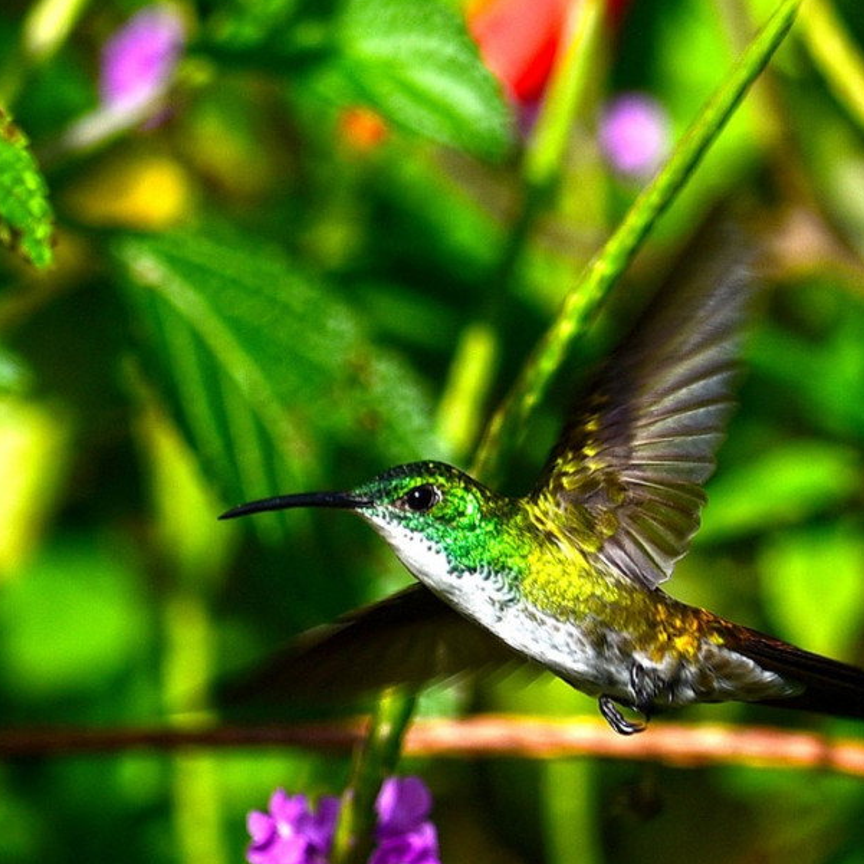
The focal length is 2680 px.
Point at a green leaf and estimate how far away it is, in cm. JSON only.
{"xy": [262, 361], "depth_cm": 47.6}
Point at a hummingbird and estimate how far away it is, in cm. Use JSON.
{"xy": [577, 544], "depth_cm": 40.0}
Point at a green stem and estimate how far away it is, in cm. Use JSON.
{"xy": [627, 240], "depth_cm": 34.1}
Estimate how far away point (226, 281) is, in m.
0.480
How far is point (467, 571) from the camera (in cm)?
36.5
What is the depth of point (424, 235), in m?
0.630
